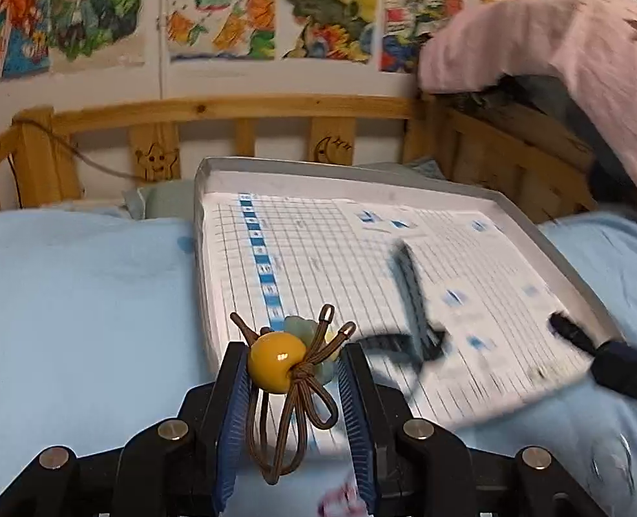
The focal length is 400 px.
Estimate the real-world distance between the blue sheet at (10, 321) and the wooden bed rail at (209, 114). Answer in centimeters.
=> 81.0 cm
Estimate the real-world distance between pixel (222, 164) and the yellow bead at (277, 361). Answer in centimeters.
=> 25.1 cm
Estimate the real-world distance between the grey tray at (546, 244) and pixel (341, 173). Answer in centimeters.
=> 23.8 cm
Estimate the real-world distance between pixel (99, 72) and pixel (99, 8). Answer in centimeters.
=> 16.5 cm
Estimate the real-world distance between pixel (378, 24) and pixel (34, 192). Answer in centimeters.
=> 97.4 cm
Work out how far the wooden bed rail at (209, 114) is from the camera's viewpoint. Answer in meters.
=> 0.874 m
